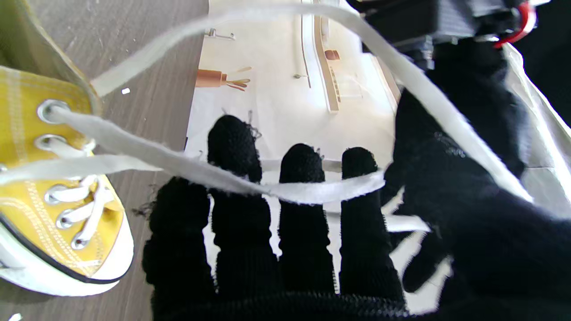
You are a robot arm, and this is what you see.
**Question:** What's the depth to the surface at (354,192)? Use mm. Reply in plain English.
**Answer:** Its depth is about 98mm.

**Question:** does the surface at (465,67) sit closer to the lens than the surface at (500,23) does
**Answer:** nope

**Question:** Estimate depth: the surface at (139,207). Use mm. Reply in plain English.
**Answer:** Depth: 328mm.

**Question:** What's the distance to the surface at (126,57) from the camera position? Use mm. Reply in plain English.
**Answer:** Somewhere near 293mm.

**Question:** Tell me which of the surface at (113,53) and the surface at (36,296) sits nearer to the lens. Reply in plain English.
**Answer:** The surface at (36,296) is closest.

